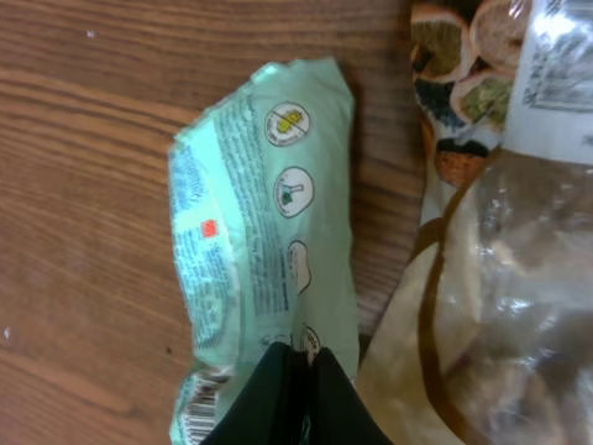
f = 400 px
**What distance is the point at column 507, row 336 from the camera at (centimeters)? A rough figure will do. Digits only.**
12

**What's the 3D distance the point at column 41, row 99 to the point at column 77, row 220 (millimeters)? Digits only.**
59

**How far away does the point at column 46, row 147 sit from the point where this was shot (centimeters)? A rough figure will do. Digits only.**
20

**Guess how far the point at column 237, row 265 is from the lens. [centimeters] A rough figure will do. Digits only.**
13

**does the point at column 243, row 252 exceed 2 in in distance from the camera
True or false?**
true

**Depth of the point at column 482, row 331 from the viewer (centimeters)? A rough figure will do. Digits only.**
12

